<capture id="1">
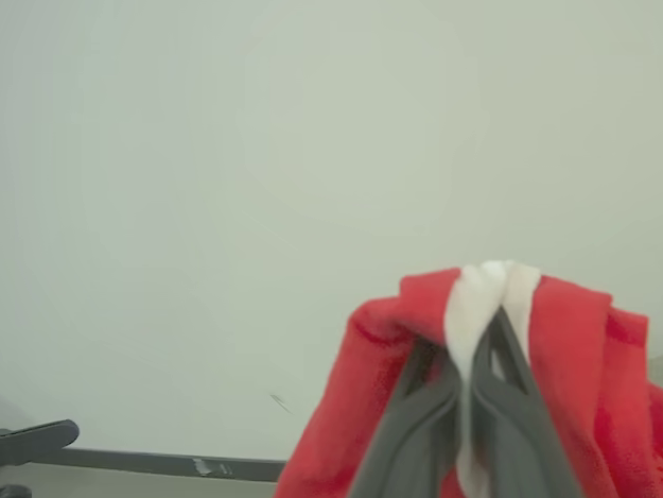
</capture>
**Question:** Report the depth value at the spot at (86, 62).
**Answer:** 0.688 m.

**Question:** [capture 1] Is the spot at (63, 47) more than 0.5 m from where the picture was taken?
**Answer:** Yep.

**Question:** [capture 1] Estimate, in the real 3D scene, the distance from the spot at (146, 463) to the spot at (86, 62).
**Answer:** 0.686 m.

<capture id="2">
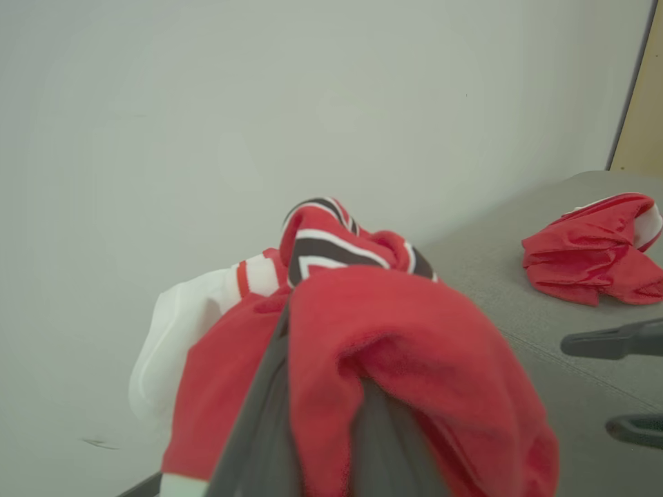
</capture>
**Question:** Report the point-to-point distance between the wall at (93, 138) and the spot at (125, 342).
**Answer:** 0.262 m.

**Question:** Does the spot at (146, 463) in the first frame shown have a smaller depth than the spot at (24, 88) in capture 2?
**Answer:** Nope.

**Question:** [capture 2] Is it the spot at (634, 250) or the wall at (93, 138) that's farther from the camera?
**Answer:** The spot at (634, 250).

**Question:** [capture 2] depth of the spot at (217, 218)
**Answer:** 0.465 m.

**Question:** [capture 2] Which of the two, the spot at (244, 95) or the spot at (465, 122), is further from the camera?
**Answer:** The spot at (465, 122).

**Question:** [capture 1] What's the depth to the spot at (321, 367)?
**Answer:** 0.733 m.

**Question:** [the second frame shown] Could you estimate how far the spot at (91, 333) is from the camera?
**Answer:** 0.415 m.

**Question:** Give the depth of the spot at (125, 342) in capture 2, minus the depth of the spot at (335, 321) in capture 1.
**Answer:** -0.241 m.

